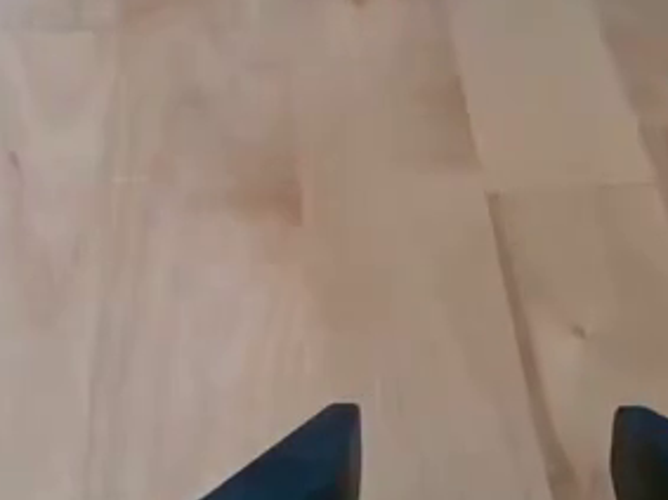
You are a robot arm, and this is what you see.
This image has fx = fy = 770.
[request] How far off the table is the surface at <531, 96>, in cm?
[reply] 0.0 centimeters
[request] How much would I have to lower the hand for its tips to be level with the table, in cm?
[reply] 5.0 centimeters
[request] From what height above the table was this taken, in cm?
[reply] 15.3 centimeters
